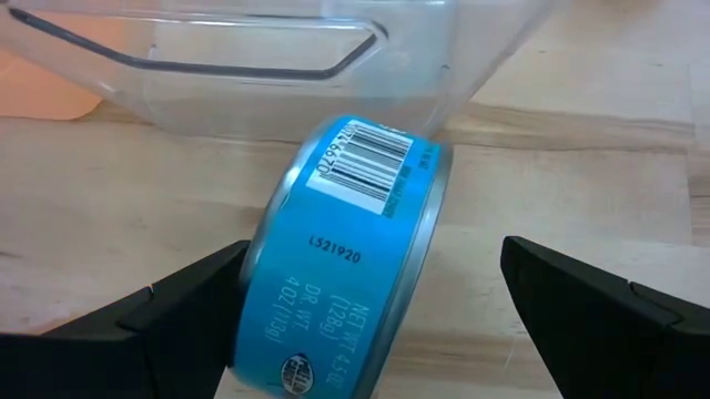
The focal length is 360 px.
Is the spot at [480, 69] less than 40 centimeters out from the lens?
yep

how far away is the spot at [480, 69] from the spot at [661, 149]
About 8.8 centimeters.

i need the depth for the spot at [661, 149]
Estimated at 16.0 centimeters.

